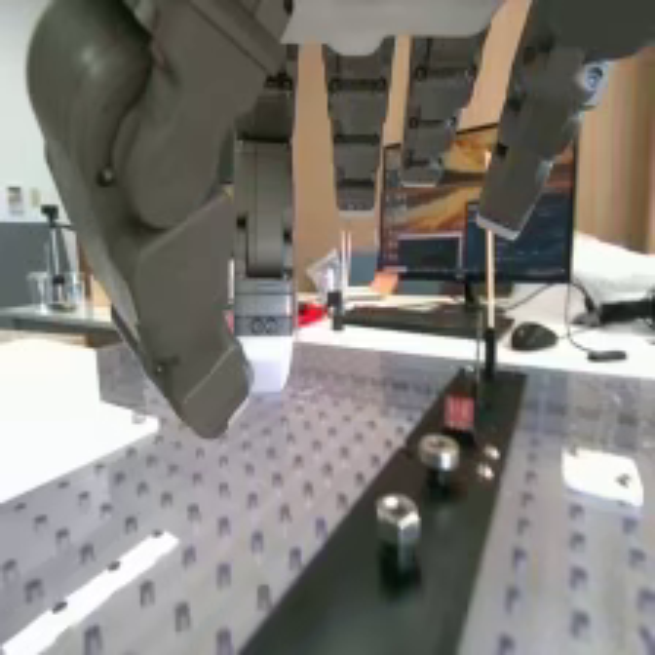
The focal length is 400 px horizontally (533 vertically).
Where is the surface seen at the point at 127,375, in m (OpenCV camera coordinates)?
(-0.252, 0.046, 0.492)

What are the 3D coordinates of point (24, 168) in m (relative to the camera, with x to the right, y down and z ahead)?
(-2.430, -0.943, 3.146)

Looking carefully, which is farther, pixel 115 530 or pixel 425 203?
pixel 425 203

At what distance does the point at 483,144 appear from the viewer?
3.532 feet

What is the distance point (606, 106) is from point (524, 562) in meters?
2.75

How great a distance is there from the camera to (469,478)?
24.4 cm

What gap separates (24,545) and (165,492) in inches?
2.86

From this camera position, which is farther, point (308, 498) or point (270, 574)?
point (308, 498)

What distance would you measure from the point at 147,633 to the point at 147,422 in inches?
8.03

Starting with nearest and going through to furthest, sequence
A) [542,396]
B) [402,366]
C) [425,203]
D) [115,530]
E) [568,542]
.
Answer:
[568,542], [115,530], [542,396], [402,366], [425,203]

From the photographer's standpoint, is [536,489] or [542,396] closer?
[536,489]

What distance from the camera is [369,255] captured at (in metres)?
2.81

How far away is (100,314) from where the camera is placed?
1501 millimetres

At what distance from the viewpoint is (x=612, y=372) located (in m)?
0.65

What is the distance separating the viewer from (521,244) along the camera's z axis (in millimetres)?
1016

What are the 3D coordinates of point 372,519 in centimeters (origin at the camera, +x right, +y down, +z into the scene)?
(2.2, 7.7, 21.2)

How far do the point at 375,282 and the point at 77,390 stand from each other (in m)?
0.99

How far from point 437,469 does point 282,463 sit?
0.11m

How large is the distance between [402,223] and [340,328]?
356mm

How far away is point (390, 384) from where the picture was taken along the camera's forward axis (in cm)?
43.2

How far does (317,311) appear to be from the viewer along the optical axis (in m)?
1.16

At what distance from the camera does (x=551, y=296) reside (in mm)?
1197

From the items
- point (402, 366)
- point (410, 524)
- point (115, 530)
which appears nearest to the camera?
point (410, 524)
